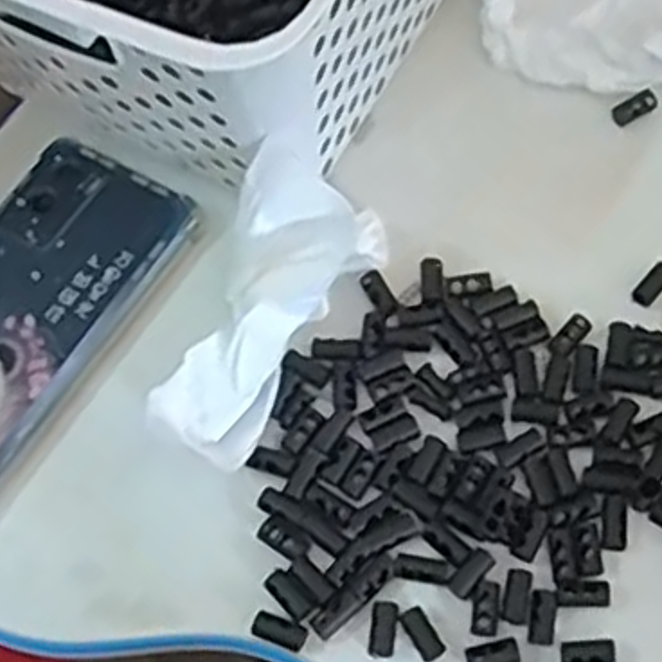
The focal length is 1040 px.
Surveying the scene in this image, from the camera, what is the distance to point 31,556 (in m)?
0.388

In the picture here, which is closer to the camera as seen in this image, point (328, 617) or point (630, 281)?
point (328, 617)

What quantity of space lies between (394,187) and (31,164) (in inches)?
6.03

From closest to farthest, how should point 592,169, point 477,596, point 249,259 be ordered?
point 477,596 → point 249,259 → point 592,169

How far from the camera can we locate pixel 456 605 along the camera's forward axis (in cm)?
35.5

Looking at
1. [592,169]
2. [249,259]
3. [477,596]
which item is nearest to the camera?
[477,596]

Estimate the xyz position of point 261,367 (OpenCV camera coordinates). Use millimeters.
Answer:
(-24, 13, 378)

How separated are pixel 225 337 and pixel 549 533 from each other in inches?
5.29

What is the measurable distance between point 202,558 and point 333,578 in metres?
0.048

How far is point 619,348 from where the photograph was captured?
1.278 ft

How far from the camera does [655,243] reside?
413mm

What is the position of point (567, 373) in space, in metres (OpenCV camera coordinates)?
(0.089, 0.016, 0.388)

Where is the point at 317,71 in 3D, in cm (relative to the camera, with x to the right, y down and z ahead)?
(-0.4, -9.2, 37.3)

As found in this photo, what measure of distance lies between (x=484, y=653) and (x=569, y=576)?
40mm

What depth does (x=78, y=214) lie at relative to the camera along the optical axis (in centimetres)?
43.5

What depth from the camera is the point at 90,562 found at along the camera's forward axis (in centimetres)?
38.4

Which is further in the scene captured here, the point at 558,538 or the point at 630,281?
the point at 630,281

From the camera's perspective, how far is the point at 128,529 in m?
0.388

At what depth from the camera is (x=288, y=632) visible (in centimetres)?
35.9

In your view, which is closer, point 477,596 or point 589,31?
point 477,596

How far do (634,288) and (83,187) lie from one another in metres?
0.227

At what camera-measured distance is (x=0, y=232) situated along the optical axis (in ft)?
1.438

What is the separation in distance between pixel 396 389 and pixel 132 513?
0.107 m
